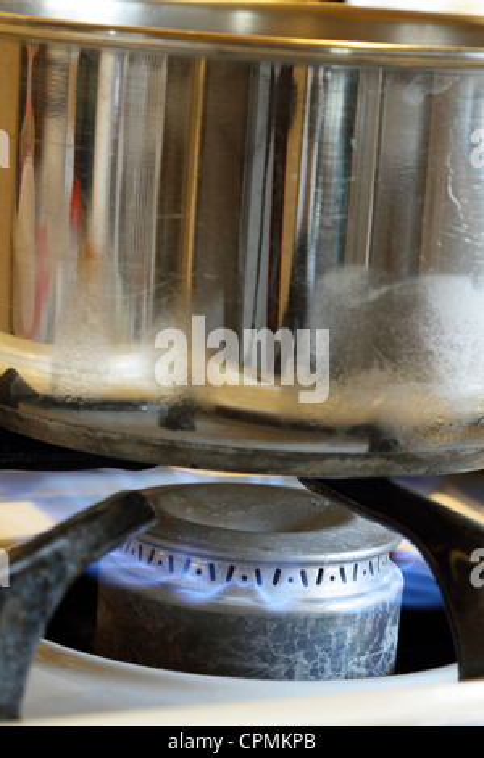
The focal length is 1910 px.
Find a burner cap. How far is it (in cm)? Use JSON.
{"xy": [254, 586], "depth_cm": 47.8}
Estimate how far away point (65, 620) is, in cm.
53.2
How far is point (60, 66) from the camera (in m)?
0.425
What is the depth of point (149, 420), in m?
0.436
